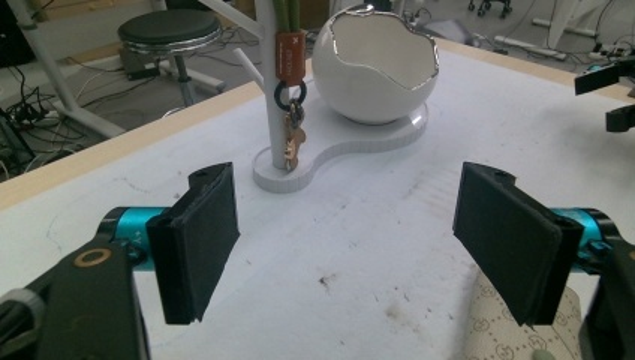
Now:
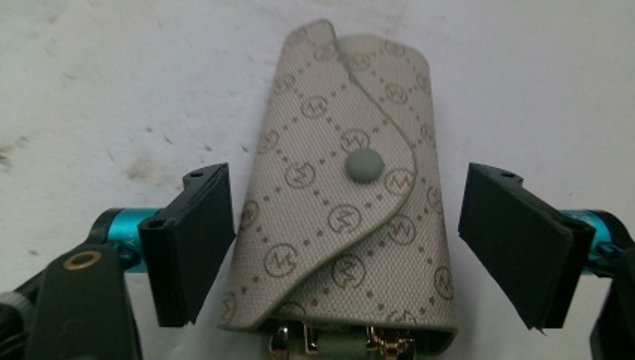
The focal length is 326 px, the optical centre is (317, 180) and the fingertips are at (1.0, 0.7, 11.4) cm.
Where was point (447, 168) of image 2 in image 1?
out of view
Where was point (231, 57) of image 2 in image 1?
[441, 253]
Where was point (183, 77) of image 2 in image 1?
[413, 259]
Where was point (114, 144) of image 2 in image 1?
[378, 292]
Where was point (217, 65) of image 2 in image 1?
[433, 256]
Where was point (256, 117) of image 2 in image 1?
[458, 299]
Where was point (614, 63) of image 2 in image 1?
out of view
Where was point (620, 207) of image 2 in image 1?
out of view
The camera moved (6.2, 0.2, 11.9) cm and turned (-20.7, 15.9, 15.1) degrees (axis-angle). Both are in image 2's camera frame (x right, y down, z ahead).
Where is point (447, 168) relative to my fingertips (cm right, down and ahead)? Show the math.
Match in image 1: out of view, so can't triangulate
Depth by eye ≈ 13.0 cm
Right of the camera = (x − centre x) × depth / focal length = (447 − 317) × 13.0 / 326 = 5.2 cm
Down from the camera = (y − centre y) × depth / focal length = (168 − 180) × 13.0 / 326 = -0.5 cm
From the fingertips = (right, down, depth) − fingertips = (5.2, -0.5, 13.0) − (1.0, 0.7, 11.4) = (4.2, -1.2, 1.6) cm
Between the fingers? no
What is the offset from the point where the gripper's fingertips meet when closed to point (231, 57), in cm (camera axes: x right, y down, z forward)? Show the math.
Match in image 1: (441, 253)
Lens distortion: small
With the camera's turn undone = (441, 253) rotated by (20.7, -15.9, -15.1) degrees = (344, 112)
Disparity in x = 344 − 231 = 113 px
Pixels from centre = 344 − 317 = 27 px
Depth = (focal length × move right − pixels from centre × move ahead) / disparity = (326 × 6.2 − 27 × 11.9) / 113 = (2021.2 − 321.3) / 113 = 1699.9 / 113 = 15.0 cm
Right of the camera = (x − centre x) × depth / focal length = (231 − 317) × 15.0 / 326 = -4.0 cm
Down from the camera = (y − centre y) × depth / focal length = (57 − 180) × 15.0 / 326 = -5.7 cm
From the fingertips = (right, down, depth) − fingertips = (-4.0, -5.7, 15.0) − (1.0, 0.7, 11.4) = (-5.0, -6.4, 3.6) cm
Between the fingers? no
